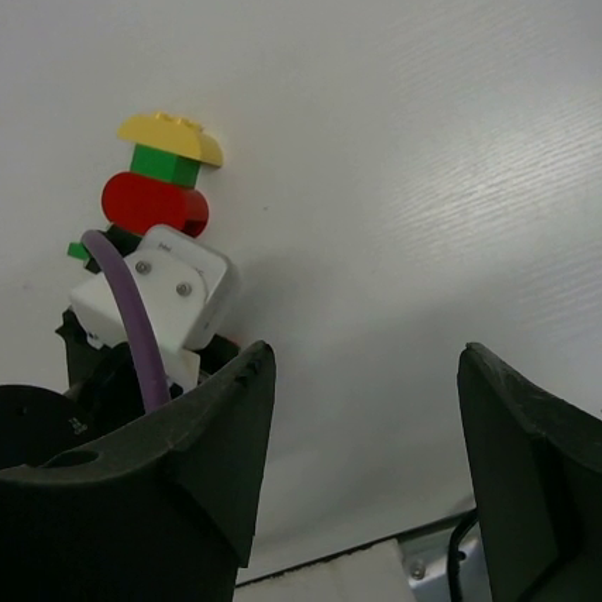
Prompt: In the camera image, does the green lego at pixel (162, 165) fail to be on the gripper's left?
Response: No

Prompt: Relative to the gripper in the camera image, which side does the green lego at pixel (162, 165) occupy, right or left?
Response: Left

